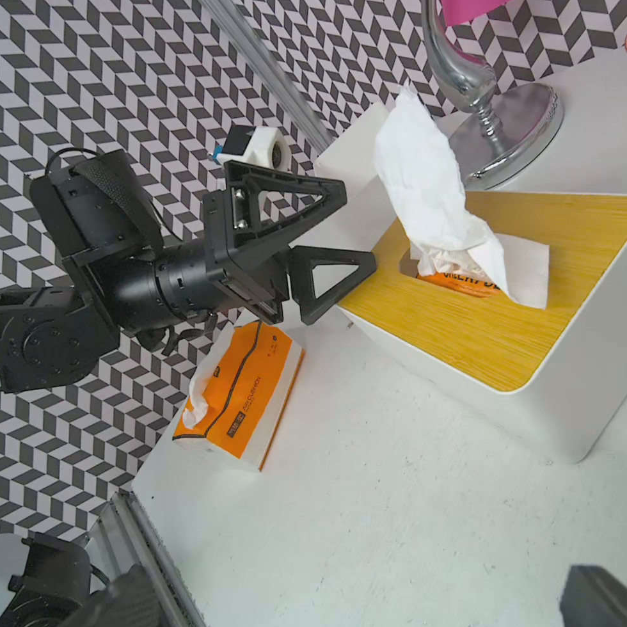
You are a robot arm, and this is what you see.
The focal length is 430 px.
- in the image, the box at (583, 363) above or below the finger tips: above
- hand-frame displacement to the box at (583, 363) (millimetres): right by 135, down by 25 and forward by 137
